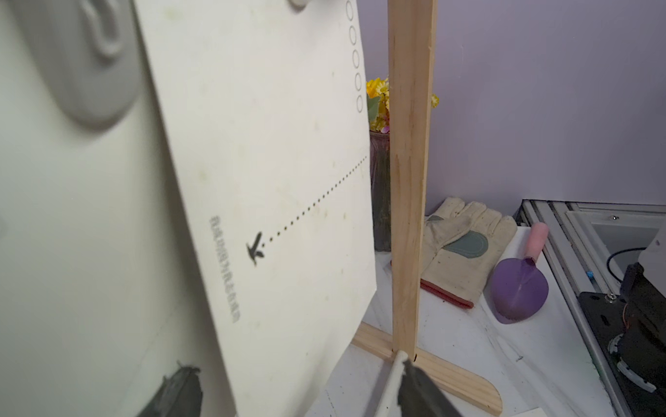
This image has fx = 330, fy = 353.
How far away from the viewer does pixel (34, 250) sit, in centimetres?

6.1

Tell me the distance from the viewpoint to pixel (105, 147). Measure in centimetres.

7.0

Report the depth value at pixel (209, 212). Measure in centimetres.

9.3

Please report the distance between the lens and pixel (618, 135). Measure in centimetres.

59.4

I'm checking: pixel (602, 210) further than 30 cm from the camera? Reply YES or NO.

YES

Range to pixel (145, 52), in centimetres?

7.1

